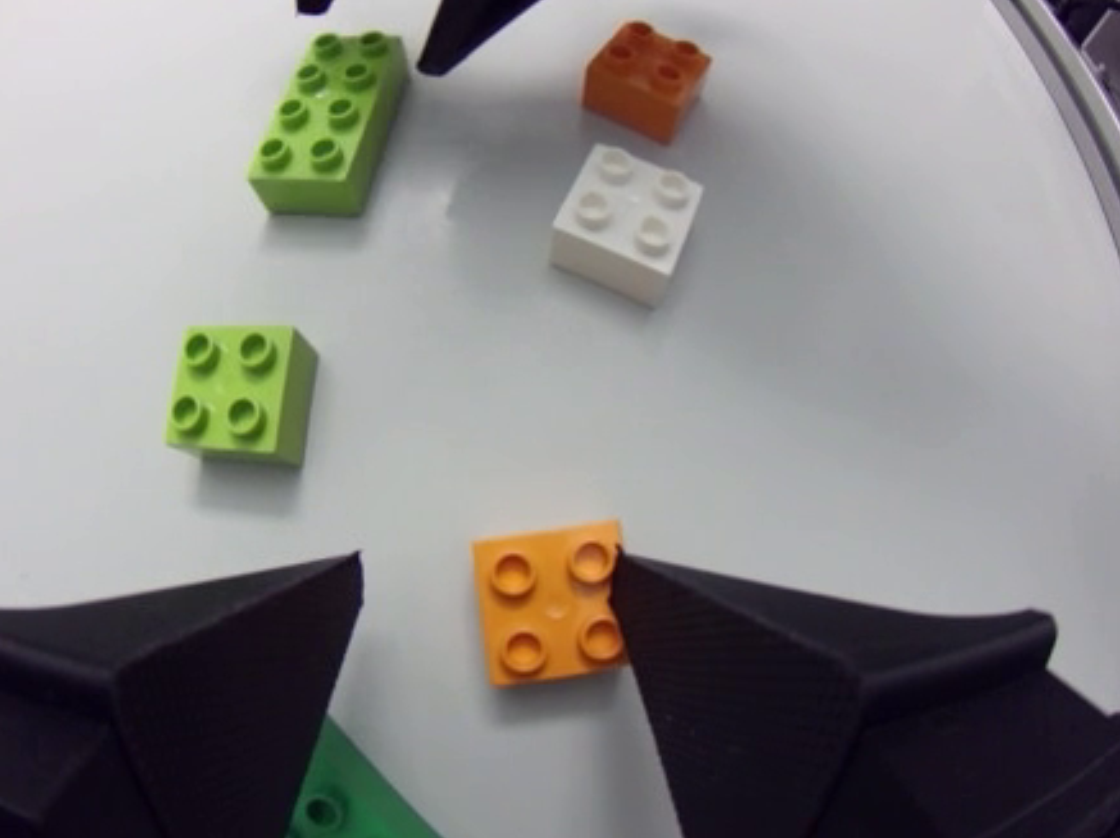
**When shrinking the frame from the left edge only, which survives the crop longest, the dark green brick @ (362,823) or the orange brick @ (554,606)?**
the orange brick

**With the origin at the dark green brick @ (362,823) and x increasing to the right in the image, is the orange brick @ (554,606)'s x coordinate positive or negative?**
positive

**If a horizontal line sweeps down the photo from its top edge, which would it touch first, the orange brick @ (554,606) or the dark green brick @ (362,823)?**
the orange brick

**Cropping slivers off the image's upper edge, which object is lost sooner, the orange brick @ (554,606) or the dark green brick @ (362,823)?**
the orange brick

